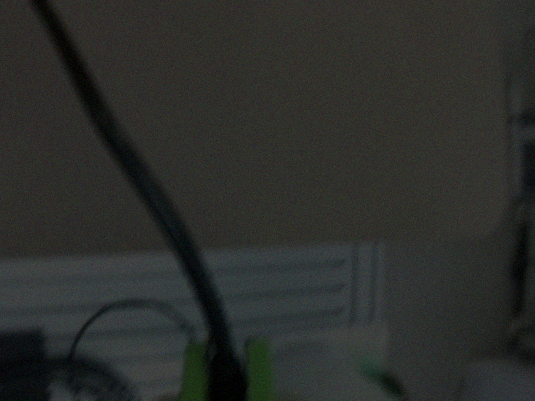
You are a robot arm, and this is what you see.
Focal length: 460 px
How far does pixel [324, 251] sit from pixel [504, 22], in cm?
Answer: approx 189.6 centimeters
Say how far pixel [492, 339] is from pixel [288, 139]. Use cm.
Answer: About 180.2 centimeters apart.
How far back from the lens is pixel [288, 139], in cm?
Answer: Roughly 35.4 centimeters.
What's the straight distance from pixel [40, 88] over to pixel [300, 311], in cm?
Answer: Roughly 37.4 centimeters in a straight line.
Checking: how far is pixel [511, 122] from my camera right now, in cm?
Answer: Close to 179.0 centimeters.
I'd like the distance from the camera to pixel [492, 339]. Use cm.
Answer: Maybe 175.2 centimeters.
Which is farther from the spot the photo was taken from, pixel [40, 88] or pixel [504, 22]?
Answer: I'd go with pixel [504, 22].
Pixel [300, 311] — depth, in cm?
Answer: It's 52.6 centimeters away.
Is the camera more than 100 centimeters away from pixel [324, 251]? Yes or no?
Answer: no
